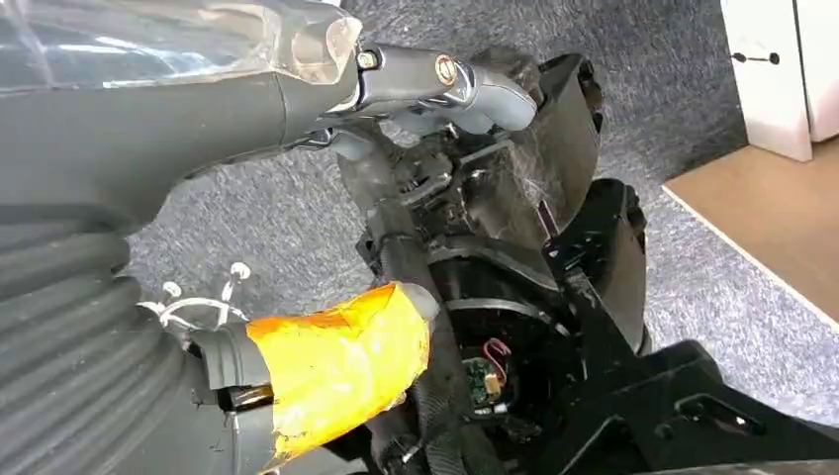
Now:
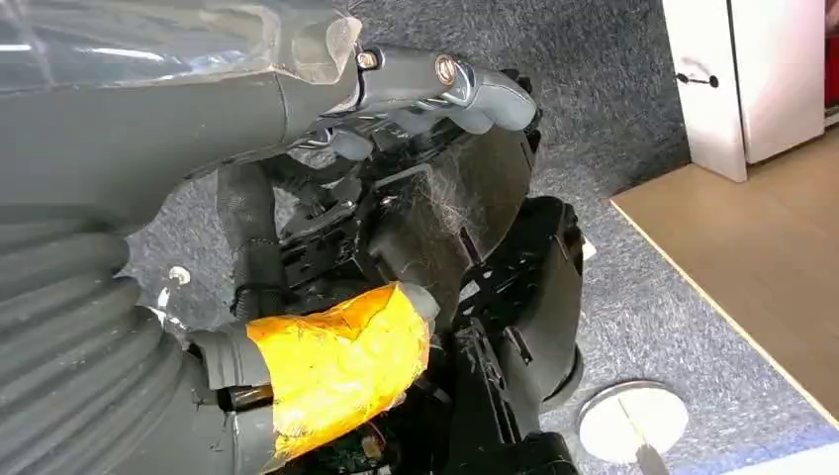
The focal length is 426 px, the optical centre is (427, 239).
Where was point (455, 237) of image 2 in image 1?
[535, 210]
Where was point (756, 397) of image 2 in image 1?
[823, 390]
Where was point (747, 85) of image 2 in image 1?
[811, 58]
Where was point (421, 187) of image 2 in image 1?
[505, 162]
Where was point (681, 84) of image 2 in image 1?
[737, 64]
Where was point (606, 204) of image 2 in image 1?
[658, 190]
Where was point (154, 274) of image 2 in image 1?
[217, 270]
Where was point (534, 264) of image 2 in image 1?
[601, 241]
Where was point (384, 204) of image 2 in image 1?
[473, 177]
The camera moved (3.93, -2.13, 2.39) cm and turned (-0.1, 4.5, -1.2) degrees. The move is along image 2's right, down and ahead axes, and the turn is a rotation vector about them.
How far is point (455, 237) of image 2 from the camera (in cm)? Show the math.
In image 1: (535, 210)
Lens distortion: small
With the camera's turn undone = (535, 210) rotated by (0.1, -4.5, 1.2) degrees = (501, 212)
Shift in x = 501 − 455 = 46 px
Pixels from centre = 501 − 427 = 74 px
Depth = (focal length × move right − pixels from centre × move ahead) ÷ shift = (426 × 3.93 − 74 × 2.39) ÷ 46 = (1674.18 − 176.86) ÷ 46 = 1497.32 ÷ 46 = 32.6 cm
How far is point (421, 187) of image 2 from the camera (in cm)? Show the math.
In image 1: (505, 162)
Lens distortion: small
With the camera's turn undone = (505, 162) rotated by (0.1, -4.5, 1.2) degrees = (472, 163)
Shift in x = 472 − 421 = 51 px
Pixels from centre = 472 − 427 = 45 px
Depth = (focal length × move right − pixels from centre × move ahead) ÷ shift = (426 × 3.93 − 45 × 2.39) ÷ 51 = (1674.18 − 107.55) ÷ 51 = 1566.63 ÷ 51 = 30.7 cm
